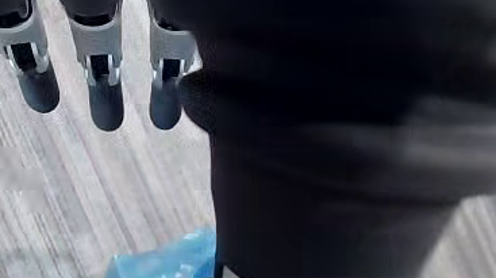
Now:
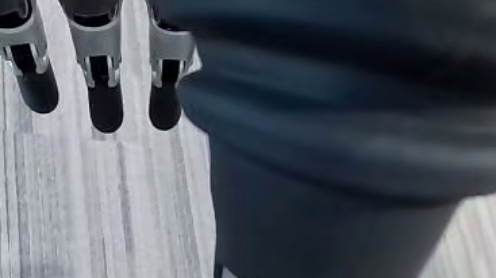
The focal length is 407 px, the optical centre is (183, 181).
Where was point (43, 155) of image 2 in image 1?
[148, 28]
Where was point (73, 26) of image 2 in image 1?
on the gripper
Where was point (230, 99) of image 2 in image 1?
on the gripper
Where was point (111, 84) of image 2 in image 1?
on the gripper
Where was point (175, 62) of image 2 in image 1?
on the gripper
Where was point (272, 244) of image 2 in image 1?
on the gripper
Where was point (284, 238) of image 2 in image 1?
on the gripper
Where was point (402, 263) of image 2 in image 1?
on the gripper
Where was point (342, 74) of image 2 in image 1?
on the gripper
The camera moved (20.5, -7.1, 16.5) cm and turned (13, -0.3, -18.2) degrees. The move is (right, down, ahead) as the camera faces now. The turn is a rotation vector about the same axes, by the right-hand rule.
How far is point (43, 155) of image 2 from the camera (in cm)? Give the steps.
In image 1: (148, 28)
Lens distortion: small
Without the rotation = (148, 28) rotated by (-13, 0.3, 18.2) degrees = (185, 123)
Shift in x = 185 - 43 = 142 px
Pixels from centre = 185 - 183 = 2 px
Depth = (focal length × move right - pixels from centre × move ahead) / shift = (407 × 20.5 - 2 × 16.5) / 142 = (8343.5 - 33) / 142 = 8310.5 / 142 = 58.5 cm
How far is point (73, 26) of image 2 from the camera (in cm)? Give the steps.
In image 1: it moves with the camera, so can't triangulate
Estimated depth ≈ 14.1 cm
